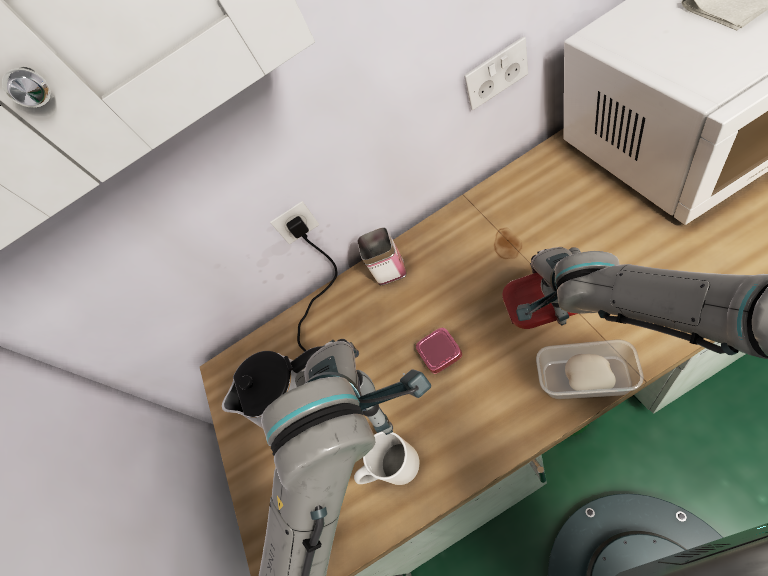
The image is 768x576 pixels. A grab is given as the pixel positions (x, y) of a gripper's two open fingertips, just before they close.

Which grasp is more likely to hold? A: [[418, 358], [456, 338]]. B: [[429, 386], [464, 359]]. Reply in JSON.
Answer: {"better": "A", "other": "slips"}

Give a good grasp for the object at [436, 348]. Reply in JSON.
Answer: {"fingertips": [[421, 363], [457, 339]]}

